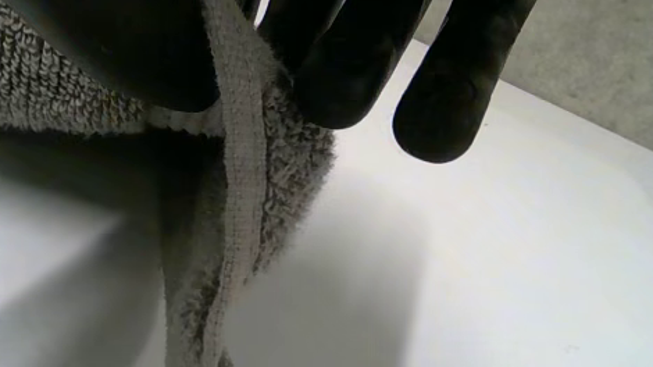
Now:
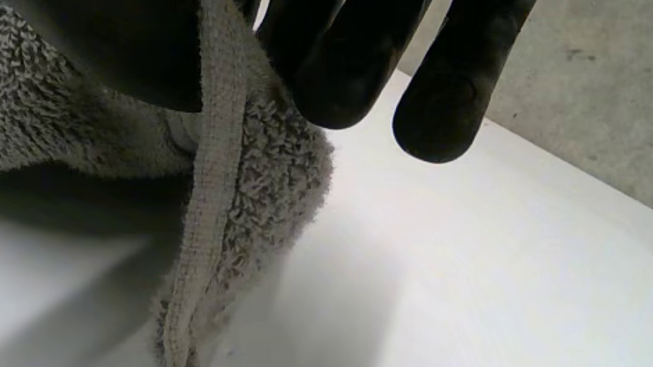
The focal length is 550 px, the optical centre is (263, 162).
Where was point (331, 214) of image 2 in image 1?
hidden
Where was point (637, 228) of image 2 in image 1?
[620, 159]
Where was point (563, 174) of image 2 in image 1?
[544, 112]
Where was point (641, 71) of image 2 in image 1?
[617, 2]
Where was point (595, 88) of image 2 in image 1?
[572, 23]
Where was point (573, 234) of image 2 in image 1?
[554, 164]
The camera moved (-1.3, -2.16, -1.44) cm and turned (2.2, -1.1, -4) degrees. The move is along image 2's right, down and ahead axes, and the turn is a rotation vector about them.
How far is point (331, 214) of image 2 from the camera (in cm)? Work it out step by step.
Match in image 1: hidden, so can't triangulate
Depth ≈ 25.8 cm
